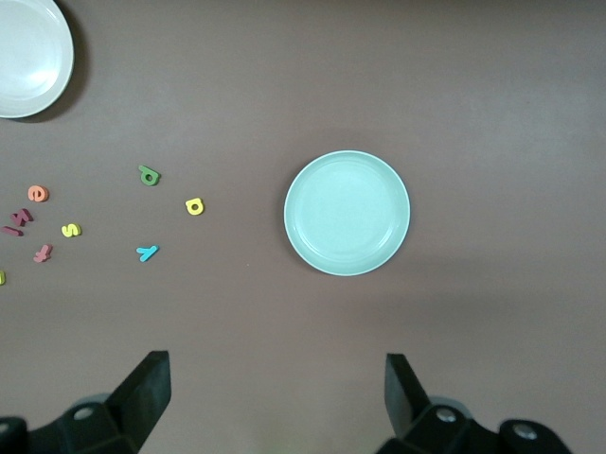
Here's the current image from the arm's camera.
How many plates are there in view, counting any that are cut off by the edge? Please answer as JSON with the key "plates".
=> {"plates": 2}
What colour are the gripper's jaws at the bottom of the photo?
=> The gripper's jaws are black.
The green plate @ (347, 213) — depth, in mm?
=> 594 mm
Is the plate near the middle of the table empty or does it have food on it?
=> Empty
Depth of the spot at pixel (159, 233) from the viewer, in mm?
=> 595 mm
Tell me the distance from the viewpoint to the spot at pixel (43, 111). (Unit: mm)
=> 558 mm
